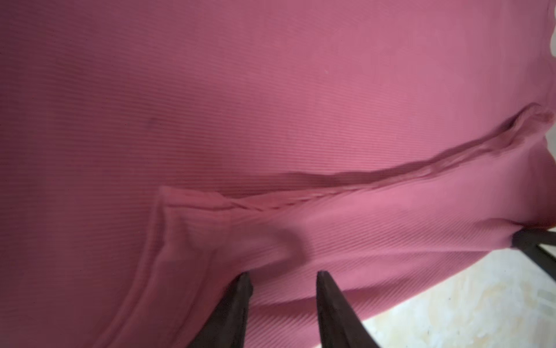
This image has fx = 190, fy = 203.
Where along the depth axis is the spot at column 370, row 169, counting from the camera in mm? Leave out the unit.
118
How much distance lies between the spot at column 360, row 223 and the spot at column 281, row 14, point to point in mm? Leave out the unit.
113
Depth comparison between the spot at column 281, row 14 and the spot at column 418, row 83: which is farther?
spot at column 418, row 83
